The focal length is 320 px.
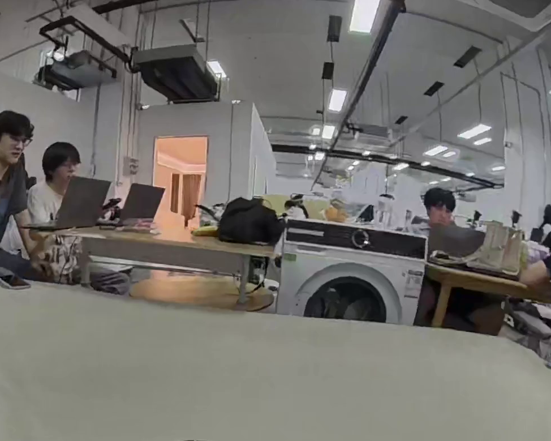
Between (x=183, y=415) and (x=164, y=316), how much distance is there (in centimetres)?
45.0

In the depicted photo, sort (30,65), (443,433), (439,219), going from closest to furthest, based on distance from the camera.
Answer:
(443,433)
(439,219)
(30,65)

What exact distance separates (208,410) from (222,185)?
6.02 meters

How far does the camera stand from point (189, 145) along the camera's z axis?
635.5cm

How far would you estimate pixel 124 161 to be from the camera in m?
5.74

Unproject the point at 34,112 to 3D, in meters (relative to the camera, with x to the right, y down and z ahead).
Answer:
(-3.804, -2.104, 4.274)

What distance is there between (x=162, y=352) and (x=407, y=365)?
52.2 centimetres

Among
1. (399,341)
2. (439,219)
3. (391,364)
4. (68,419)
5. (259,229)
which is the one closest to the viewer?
(68,419)

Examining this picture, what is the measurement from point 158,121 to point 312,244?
583.7cm

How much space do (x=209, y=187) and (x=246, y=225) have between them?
520.2 centimetres

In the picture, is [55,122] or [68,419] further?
[55,122]

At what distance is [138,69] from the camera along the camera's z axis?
16.390 feet

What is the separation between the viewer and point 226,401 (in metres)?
0.40

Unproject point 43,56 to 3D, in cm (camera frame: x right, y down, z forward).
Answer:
(-388.2, -336.8, 450.7)

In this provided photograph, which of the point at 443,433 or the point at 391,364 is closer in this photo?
the point at 443,433

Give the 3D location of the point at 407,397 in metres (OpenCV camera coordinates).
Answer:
(0.248, 0.283, 0.482)

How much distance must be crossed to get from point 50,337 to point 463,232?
1788 millimetres

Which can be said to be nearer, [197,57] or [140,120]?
[197,57]

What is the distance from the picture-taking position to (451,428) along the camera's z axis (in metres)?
0.39

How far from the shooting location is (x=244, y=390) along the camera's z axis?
446mm

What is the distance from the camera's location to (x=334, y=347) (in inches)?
27.30

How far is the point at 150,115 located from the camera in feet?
20.07

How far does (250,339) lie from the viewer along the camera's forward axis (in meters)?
0.68
